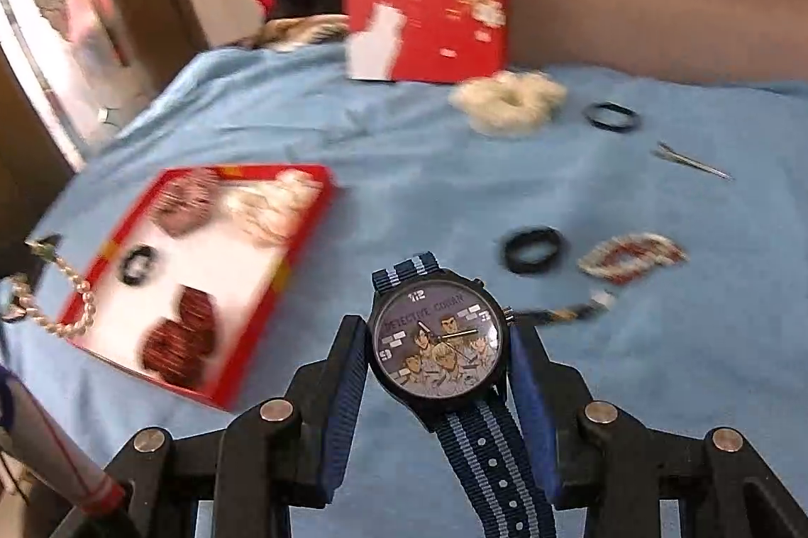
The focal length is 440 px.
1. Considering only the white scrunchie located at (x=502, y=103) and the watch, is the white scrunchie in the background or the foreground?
The background.
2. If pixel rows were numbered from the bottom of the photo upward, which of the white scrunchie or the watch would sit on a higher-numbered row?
The white scrunchie.
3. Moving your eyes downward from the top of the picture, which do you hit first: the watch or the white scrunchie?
The white scrunchie.
